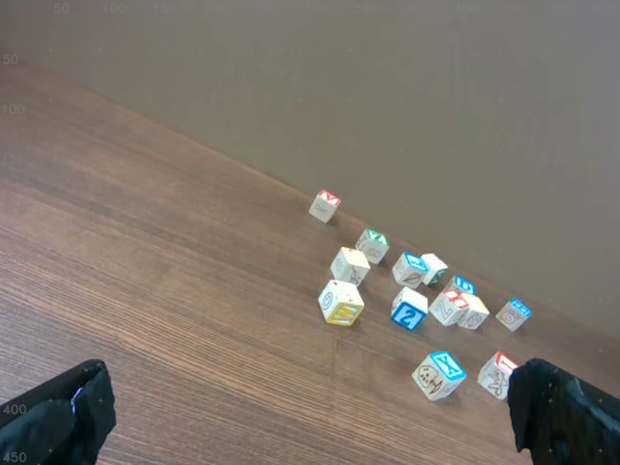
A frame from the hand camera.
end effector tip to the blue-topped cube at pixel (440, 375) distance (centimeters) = 31.2
